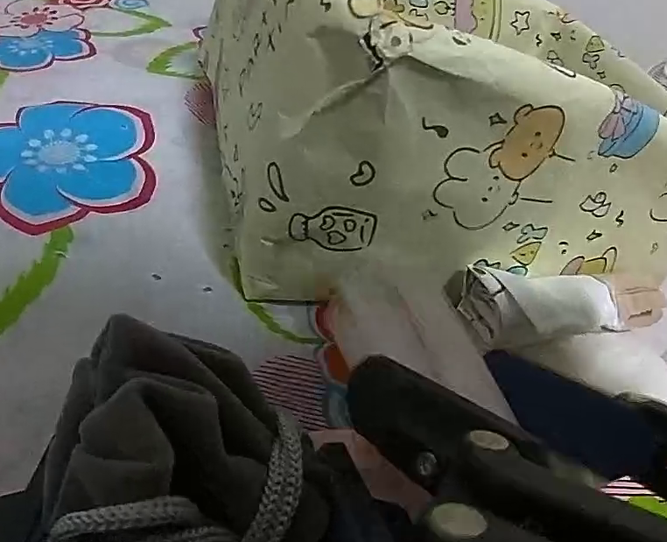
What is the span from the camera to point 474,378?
13.0cm

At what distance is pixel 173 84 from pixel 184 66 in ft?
0.09

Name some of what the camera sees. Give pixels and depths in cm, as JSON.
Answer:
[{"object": "grey drawstring pouch", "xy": [179, 452], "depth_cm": 8.8}]

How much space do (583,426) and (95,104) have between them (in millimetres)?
236

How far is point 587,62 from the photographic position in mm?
257

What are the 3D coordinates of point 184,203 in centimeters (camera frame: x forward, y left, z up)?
(19.7, 5.5, 2.6)

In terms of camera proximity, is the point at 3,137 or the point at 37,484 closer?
the point at 37,484

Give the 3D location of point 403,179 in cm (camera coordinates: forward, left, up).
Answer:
(13.6, -1.8, 2.3)

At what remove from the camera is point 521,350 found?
0.15m

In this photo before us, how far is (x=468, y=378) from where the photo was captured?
0.13 metres

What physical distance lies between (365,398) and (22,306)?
0.10 metres

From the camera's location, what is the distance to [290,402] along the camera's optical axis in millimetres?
150

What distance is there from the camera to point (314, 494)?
0.09 m

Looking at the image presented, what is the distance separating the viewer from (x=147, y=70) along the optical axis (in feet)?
0.88

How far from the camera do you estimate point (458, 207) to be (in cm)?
14.9

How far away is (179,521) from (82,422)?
2.5 centimetres

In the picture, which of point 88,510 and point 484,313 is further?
point 484,313

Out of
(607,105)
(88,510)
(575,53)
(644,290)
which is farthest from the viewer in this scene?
(575,53)
